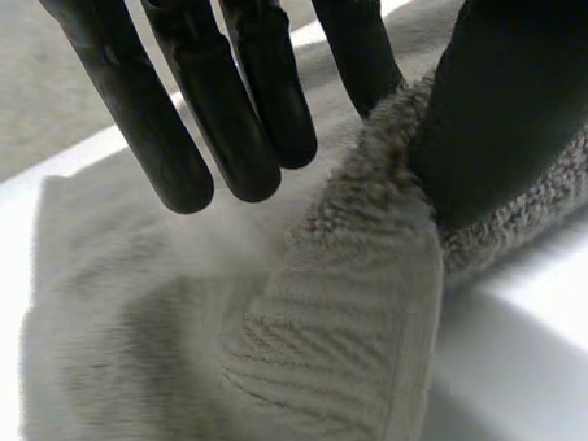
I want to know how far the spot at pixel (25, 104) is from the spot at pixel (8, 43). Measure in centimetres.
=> 6.6 centimetres
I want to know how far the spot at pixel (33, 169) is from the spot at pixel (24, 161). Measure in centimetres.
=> 1.5 centimetres
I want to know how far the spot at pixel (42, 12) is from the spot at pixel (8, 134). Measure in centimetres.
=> 14.1 centimetres
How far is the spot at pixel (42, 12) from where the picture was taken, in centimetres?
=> 57.1 centimetres
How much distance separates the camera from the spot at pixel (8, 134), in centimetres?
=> 59.1 centimetres
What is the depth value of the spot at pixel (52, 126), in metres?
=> 0.607 metres
